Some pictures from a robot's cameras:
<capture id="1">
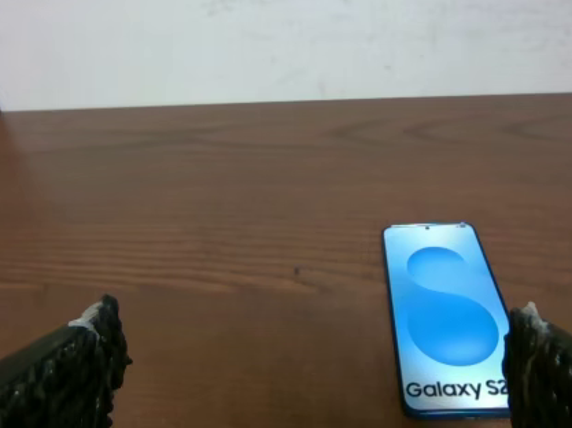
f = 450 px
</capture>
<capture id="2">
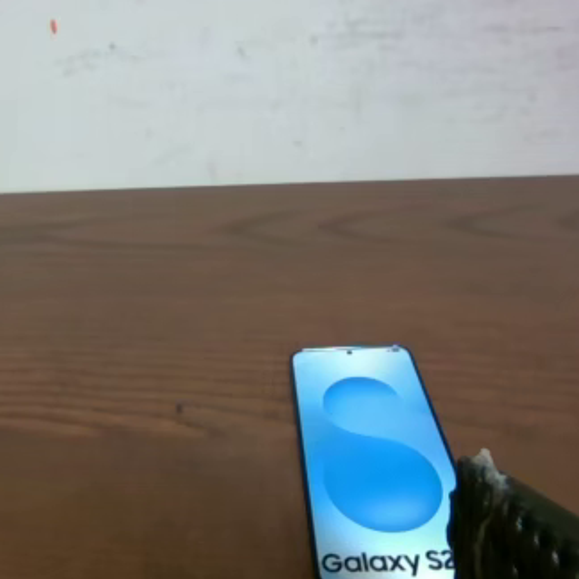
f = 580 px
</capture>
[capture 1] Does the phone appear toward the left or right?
Right.
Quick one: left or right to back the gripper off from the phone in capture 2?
Left.
